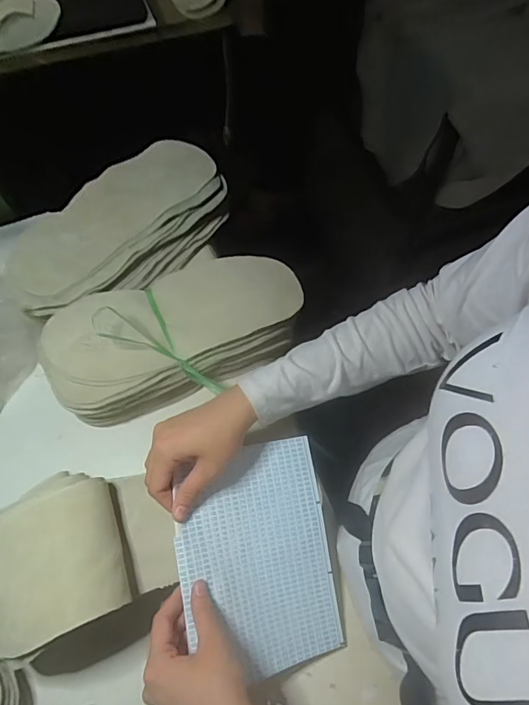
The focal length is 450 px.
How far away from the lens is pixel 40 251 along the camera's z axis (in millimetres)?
567

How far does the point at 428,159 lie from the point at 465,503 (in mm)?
1146

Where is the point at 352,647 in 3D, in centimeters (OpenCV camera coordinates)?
(8.5, 28.4, 39.8)

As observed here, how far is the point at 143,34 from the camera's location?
2.281 feet

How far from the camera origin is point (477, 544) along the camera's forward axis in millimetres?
194

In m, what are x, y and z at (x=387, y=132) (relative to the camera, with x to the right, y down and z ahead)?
(0.332, -0.575, 1.273)

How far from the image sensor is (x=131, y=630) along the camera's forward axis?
1.386 feet

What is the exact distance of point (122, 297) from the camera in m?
0.507

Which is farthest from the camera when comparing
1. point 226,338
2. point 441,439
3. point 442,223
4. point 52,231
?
point 442,223

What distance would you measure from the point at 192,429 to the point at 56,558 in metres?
0.148

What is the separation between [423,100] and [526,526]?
122.7 centimetres

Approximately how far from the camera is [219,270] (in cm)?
53.3

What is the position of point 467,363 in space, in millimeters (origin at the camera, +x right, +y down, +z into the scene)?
(107, 7, 233)

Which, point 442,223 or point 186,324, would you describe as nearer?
point 186,324

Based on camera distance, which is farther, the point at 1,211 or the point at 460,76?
the point at 460,76

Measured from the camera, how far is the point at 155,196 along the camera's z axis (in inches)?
23.07

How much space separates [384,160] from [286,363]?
1.130 metres

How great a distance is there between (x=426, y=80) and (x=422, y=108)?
0.230 feet

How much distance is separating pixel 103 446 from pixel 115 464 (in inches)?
1.02

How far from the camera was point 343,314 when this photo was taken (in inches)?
65.58

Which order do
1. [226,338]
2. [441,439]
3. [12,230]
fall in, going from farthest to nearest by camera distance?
[12,230] → [226,338] → [441,439]

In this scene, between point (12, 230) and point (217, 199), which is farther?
point (12, 230)

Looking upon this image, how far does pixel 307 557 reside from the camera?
411mm
